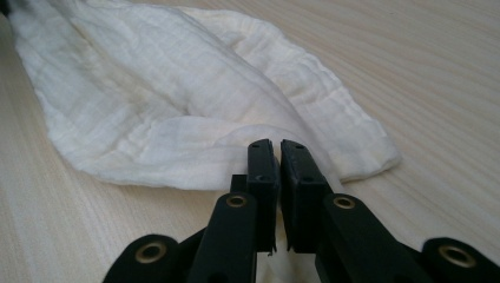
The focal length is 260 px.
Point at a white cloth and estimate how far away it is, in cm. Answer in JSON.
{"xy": [169, 84], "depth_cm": 16.0}
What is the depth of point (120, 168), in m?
0.122
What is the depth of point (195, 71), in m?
0.155
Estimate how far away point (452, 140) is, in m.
0.142
